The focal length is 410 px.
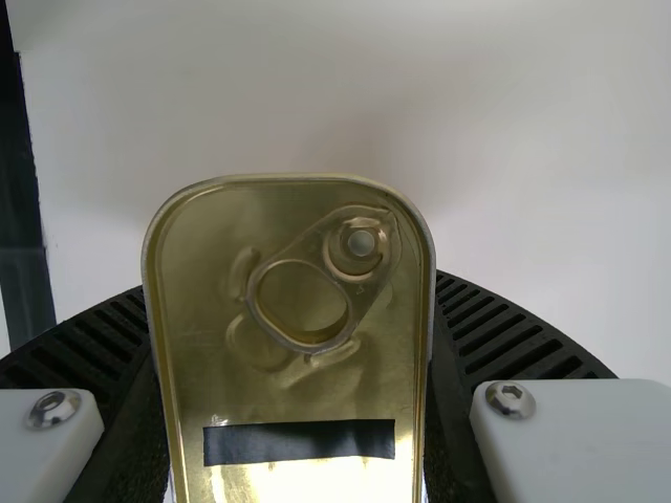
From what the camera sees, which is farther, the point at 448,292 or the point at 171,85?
the point at 171,85

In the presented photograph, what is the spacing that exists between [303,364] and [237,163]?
9.9 cm

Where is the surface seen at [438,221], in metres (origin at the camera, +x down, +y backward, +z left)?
(-0.012, -0.165, -0.041)

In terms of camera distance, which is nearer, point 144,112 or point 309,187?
point 309,187

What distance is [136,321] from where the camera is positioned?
0.091 meters

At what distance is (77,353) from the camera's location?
79 mm

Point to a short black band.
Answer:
[299,442]

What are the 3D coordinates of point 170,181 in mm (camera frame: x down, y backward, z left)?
(-26, -155, 63)

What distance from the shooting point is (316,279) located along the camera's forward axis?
0.254 ft

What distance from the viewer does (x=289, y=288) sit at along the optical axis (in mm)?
78

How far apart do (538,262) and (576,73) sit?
0.076 meters

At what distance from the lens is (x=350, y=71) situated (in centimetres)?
15.5

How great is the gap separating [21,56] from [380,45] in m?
0.130

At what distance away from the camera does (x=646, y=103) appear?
16.5 centimetres

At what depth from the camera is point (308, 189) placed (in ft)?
0.245

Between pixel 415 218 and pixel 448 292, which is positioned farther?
pixel 448 292

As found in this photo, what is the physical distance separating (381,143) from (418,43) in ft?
0.131

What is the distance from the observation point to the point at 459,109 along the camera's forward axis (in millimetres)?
160
